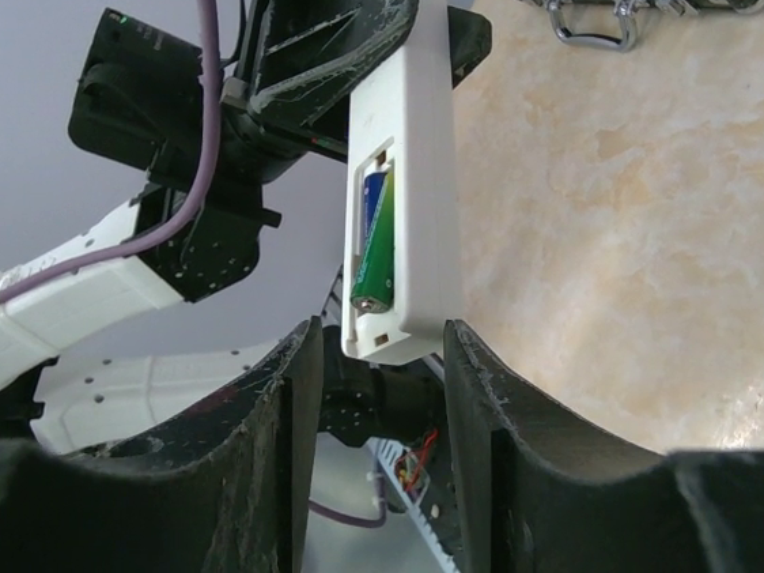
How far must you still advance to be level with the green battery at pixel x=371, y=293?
0.5 in

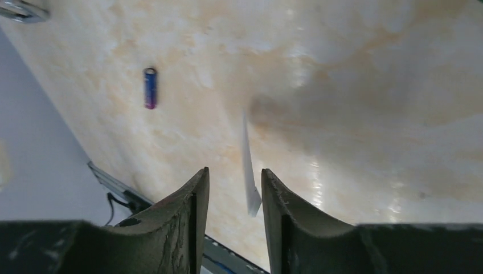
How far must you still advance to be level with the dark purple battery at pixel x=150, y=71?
3.9 in

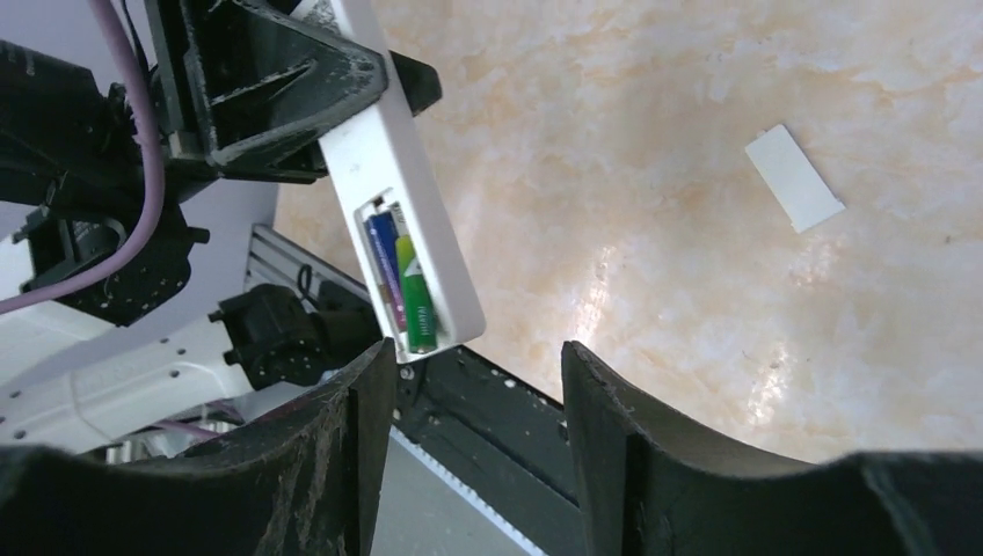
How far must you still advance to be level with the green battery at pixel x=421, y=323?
0.9 in

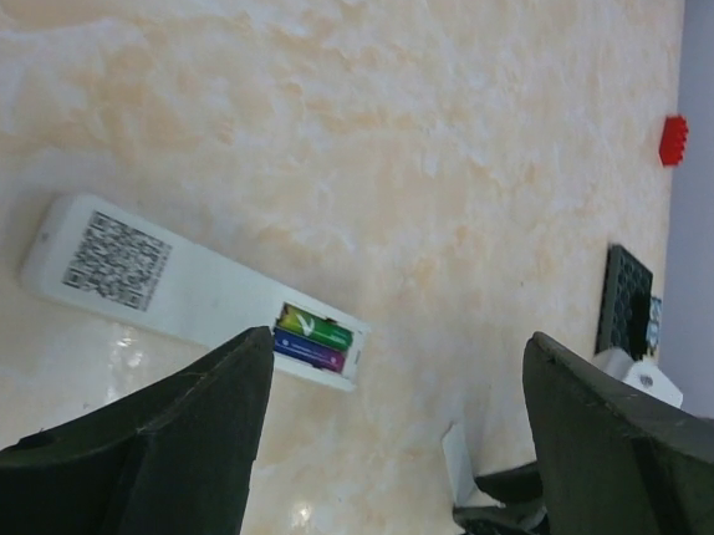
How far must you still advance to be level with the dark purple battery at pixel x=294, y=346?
1.9 in

